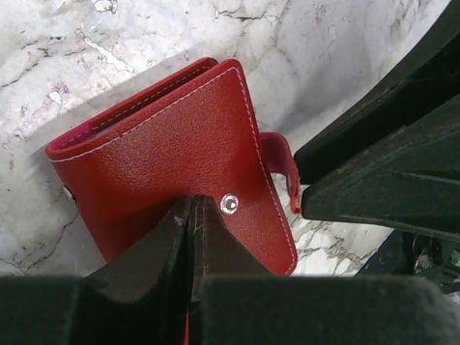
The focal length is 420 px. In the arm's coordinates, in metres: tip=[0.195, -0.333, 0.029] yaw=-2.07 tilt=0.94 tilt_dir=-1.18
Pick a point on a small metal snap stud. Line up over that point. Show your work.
Small metal snap stud: pixel (231, 200)
Going straight down, the gripper lands at: (161, 192)
Gap right in the picture: about 0.020 m
Gap up in the picture: about -0.004 m
Picture right, in the arm's axes = (cos(yaw), sin(yaw)) = (cos(-2.07), sin(-2.07)) = (-0.479, -0.878)
Picture up, in the arm's axes = (-sin(yaw), cos(yaw)) = (0.878, -0.479)
Move = gap right * picture right + gap up * picture up = 0.020 * (-0.479, -0.878) + (-0.004) * (0.878, -0.479) = (-0.013, -0.016) m
Target = tip + move = (0.195, -0.333) + (-0.013, -0.016) = (0.182, -0.349) m
Distance to move = sqrt((-0.013)^2 + (-0.016)^2) = 0.021 m
Lined up already (within 0.02 m)? 0.021 >= 0.02, so no
